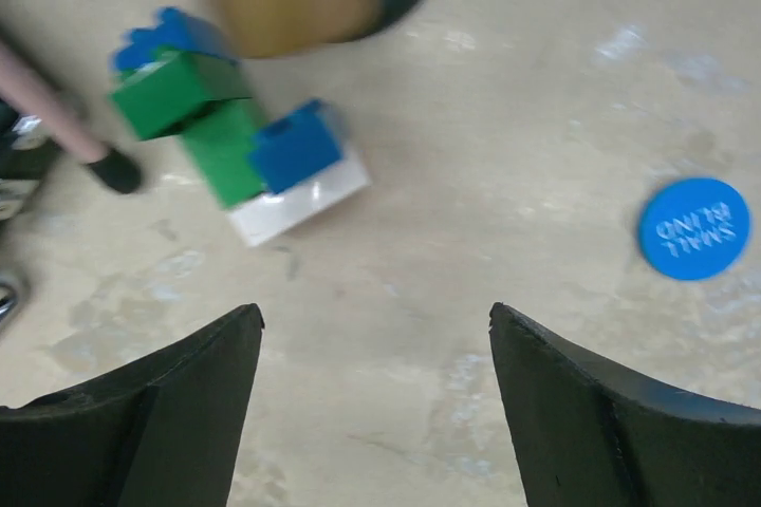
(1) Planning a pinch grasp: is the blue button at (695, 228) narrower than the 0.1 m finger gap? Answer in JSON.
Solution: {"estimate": true}
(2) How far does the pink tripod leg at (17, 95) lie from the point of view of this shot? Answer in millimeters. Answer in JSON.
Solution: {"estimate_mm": 180}
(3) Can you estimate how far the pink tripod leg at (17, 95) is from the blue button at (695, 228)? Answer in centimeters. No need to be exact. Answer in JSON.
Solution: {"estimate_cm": 30}
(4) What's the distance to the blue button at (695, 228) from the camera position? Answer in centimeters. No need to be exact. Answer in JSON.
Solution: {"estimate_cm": 22}
